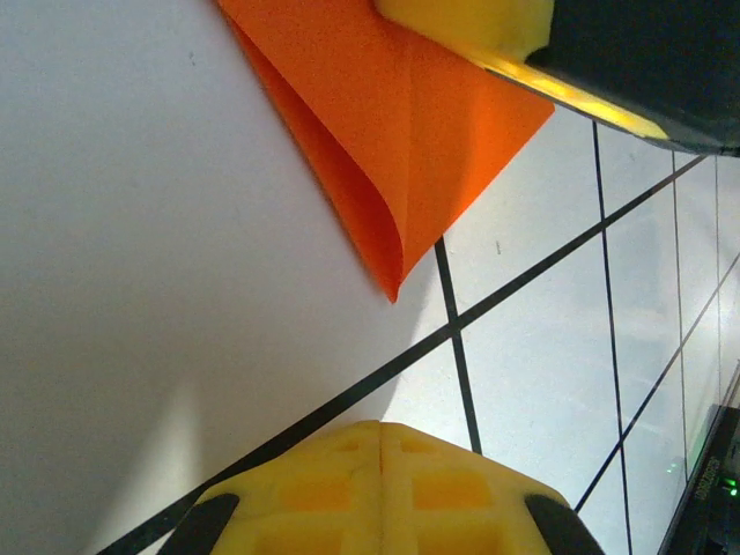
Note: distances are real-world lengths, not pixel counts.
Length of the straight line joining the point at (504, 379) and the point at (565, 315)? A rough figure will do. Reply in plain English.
roughly 4 centimeters
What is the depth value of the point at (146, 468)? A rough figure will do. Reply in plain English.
That's 7 centimeters.
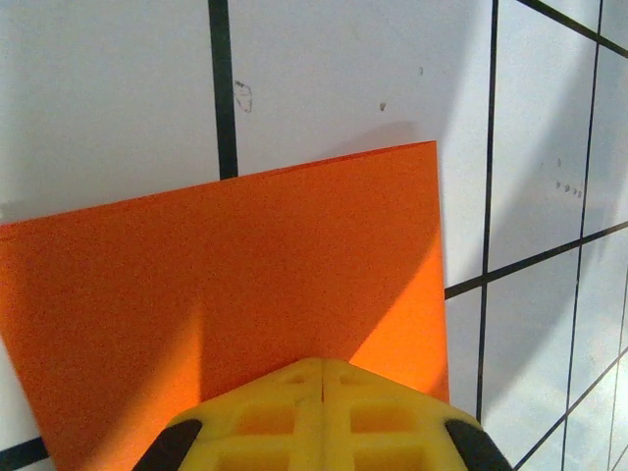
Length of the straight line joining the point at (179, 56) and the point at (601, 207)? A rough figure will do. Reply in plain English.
roughly 24 centimeters
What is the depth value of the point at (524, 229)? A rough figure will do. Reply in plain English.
That's 16 centimeters.
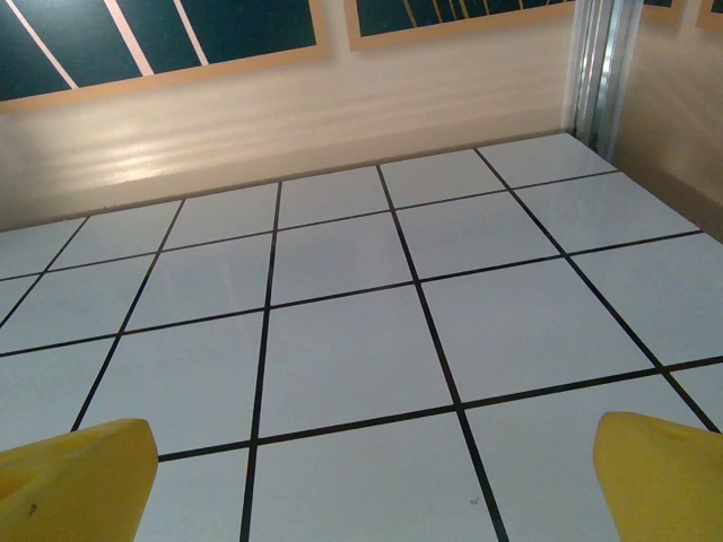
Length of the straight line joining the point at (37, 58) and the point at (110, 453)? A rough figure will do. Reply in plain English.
roughly 47 centimeters
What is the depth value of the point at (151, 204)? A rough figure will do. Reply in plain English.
That's 48 centimeters.
